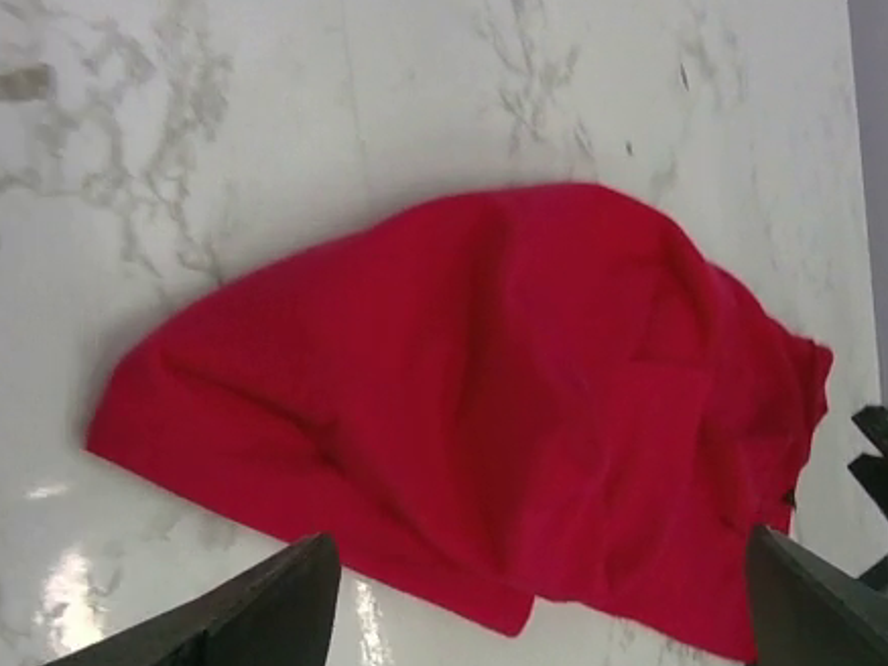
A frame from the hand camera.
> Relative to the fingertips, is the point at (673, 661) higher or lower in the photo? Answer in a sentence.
The point at (673, 661) is lower in the photo.
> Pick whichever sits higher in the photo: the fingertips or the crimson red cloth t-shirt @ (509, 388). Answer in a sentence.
The crimson red cloth t-shirt @ (509, 388) is higher in the photo.
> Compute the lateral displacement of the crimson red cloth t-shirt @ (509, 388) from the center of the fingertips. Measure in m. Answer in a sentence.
To line the gripper up with the crimson red cloth t-shirt @ (509, 388), it needs to move 0.011 m left.
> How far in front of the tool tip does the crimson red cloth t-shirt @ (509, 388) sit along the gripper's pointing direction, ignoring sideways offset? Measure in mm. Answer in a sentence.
The gripper's remaining advance to be level with the crimson red cloth t-shirt @ (509, 388) is 116 mm.
